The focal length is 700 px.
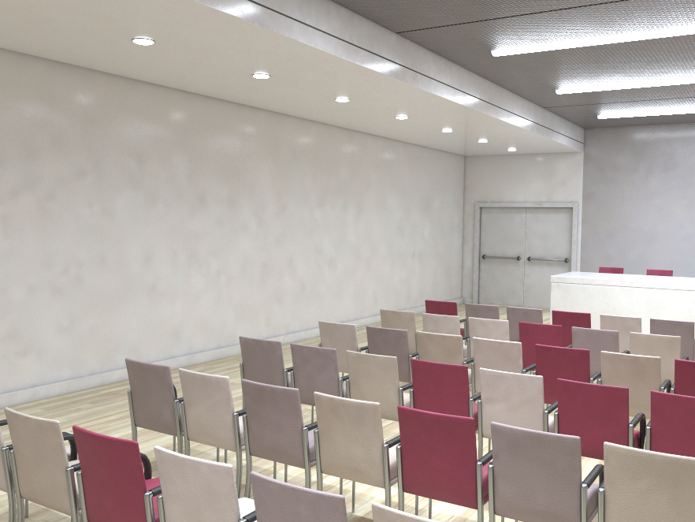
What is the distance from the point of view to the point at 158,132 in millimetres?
8517

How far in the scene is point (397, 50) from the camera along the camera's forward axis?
308 inches

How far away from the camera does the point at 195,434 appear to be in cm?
474

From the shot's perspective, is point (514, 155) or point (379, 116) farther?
point (514, 155)

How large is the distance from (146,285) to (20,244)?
1.72m

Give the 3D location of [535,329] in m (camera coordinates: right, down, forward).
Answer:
(1.92, 0.70, 7.15)

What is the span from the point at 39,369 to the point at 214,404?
3.60m

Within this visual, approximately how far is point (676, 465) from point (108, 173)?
6.65m

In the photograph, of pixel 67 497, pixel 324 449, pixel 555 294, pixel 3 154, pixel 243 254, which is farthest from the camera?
pixel 555 294

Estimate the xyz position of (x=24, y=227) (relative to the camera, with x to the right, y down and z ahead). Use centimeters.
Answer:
(-326, -34, 709)

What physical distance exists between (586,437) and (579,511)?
1223 mm

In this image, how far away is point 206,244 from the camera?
931cm

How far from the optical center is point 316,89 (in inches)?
335

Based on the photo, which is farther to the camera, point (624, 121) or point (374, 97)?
point (624, 121)

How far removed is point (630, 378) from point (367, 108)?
5.67 metres

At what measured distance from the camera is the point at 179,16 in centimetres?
557

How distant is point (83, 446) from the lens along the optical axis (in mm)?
3340

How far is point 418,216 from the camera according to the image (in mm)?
14584

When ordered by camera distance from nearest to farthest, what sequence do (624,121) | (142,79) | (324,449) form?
(324,449) < (142,79) < (624,121)

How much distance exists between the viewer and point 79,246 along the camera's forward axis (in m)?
7.65

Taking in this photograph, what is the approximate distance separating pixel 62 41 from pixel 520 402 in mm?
5108

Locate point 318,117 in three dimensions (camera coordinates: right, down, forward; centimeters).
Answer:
(-45, -223, 1085)

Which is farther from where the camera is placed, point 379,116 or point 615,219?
point 615,219
